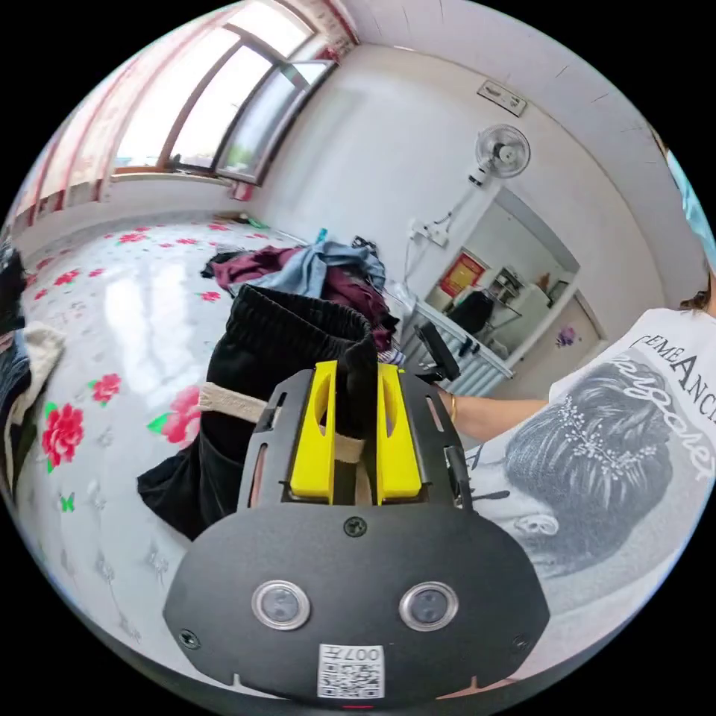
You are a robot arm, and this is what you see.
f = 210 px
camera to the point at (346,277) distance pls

Its depth is about 0.806 m.

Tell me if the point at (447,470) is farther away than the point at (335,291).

no

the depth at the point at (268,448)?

Around 0.071 m.

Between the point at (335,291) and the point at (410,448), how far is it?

Around 0.766 m.

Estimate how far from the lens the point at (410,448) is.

0.075 m, roughly.

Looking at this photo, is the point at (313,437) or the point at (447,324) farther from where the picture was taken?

The point at (447,324) is farther.

